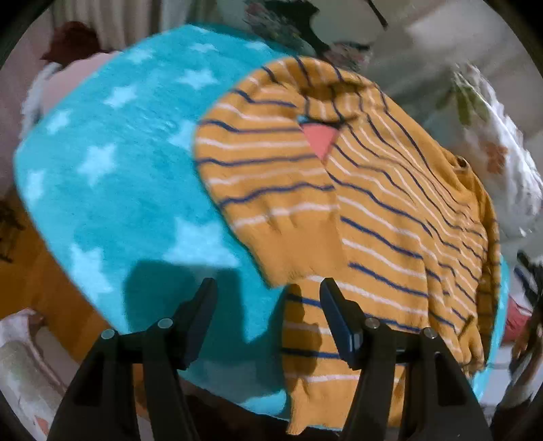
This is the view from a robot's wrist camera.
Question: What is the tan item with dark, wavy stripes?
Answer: A striped garment

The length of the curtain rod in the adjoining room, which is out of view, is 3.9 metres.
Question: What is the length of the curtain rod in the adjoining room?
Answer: The curtain rod in the adjoining room is 3.9 metres long.

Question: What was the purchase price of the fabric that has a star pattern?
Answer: The photo cannot show its price.

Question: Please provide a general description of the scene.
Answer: A mustard-tan garment with dark stripes lies crumpled over a turquoise fabric patterned with pale stars. Pale fabric with purple and pink markings is visible around the edges, and a brown-orange surface appears at the lower left. Two dark gripper fingers extend into view from the bottom.

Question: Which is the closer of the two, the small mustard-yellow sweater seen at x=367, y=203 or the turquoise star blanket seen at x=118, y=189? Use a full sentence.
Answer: For the small mustard-yellow sweater seen at x=367, y=203 versus the turquoise star blanket seen at x=118, y=189, closer to the camera is the turquoise star blanket.

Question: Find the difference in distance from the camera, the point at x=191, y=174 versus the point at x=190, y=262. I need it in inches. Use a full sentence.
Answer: The depth offset of the point at x=191, y=174 relative to the point at x=190, y=262 is 0.9 inches.

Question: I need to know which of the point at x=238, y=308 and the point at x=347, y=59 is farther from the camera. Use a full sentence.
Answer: Of the point at x=238, y=308 and the point at x=347, y=59, the more distant from the viewpoint is the point at x=347, y=59.

